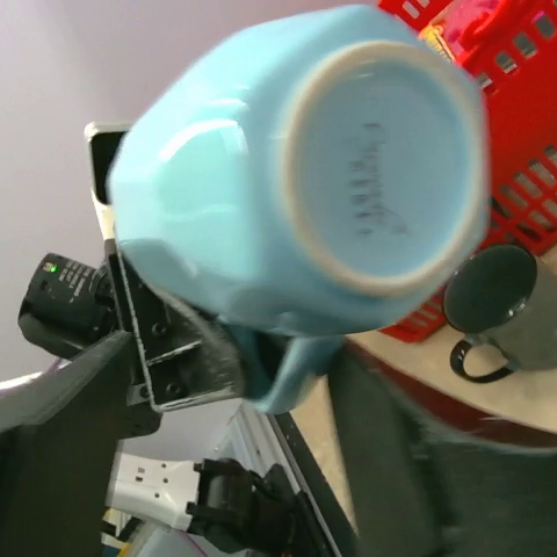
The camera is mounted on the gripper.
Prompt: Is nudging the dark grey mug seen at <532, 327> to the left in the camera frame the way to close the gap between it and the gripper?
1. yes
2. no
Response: 1

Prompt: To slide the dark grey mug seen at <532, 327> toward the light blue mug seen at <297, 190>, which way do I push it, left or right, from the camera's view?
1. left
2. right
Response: 1

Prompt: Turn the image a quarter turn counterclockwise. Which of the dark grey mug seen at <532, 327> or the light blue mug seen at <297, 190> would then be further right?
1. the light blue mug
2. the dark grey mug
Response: 2

